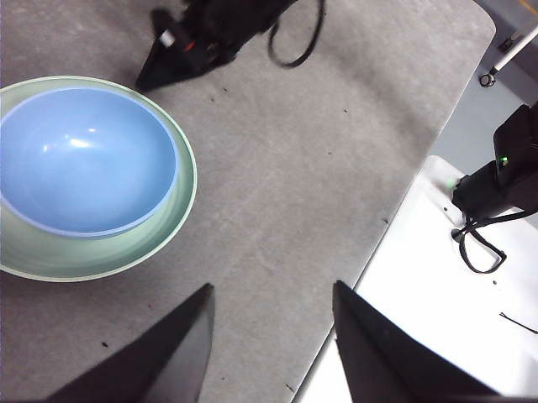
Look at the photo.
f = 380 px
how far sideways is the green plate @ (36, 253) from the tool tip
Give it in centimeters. left: 17.3 centimeters
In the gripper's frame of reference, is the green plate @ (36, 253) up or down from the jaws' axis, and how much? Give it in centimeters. down: 6.1 centimeters
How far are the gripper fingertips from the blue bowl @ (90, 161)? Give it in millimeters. about 275 millimeters
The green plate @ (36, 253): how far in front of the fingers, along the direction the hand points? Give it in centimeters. about 14.0 centimeters
